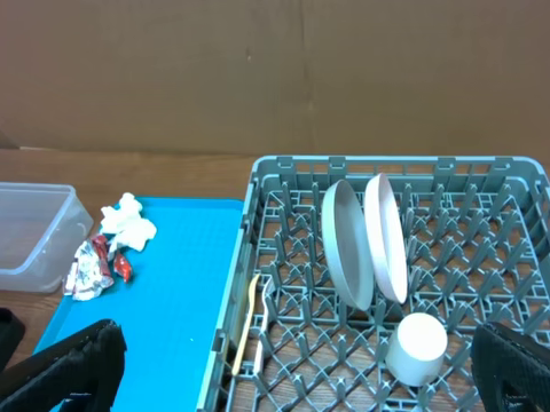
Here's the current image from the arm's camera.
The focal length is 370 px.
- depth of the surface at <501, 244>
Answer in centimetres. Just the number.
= 59.9
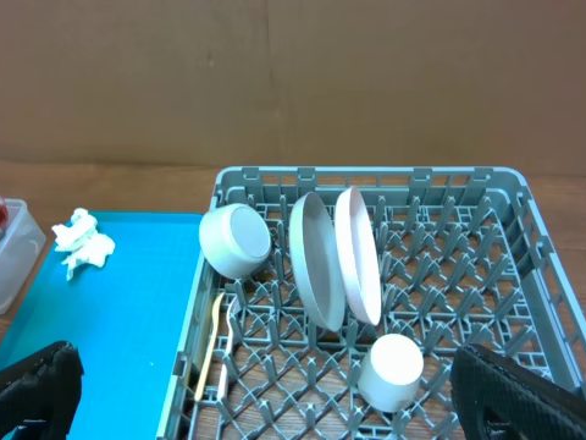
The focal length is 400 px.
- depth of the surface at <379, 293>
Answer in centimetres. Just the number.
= 56.3
